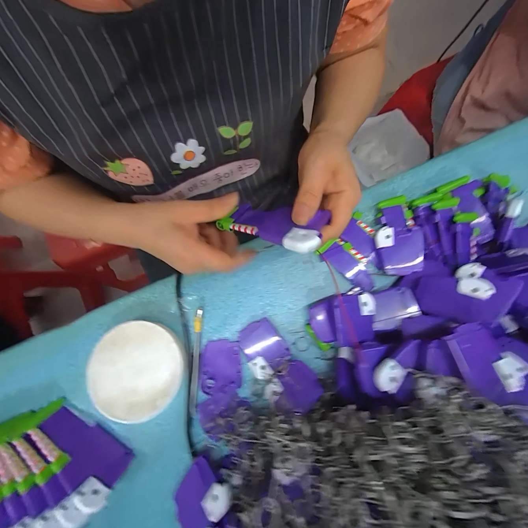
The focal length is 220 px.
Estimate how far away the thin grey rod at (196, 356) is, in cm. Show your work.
Endpoints: (198, 307), (191, 416)
Real size ~ 13.3 cm
Size in pixels = sqrt((198 - 191)**2 + (416 - 307)**2) = 109 px
Distance from the camera = focal length * real size / size in pixels = 220 * 13.3 / 109 = 26.8 cm
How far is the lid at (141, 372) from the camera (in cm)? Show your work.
Endpoints: (134, 320), (134, 423)
Real size ~ 12.4 cm
Size in pixels = 423 - 320 = 103 px
Distance from the camera = focal length * real size / size in pixels = 220 * 12.4 / 103 = 26.5 cm
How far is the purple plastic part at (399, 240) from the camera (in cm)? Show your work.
Endpoints: (392, 198), (404, 275)
Real size ~ 10.4 cm
Size in pixels = sqrt((404 - 392)**2 + (275 - 198)**2) = 78 px
Distance from the camera = focal length * real size / size in pixels = 220 * 10.4 / 78 = 29.3 cm
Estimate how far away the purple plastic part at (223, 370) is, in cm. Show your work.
Endpoints: (221, 339), (221, 394)
Real size ~ 6.9 cm
Size in pixels = 394 - 339 = 55 px
Distance from the camera = focal length * real size / size in pixels = 220 * 6.9 / 55 = 27.6 cm
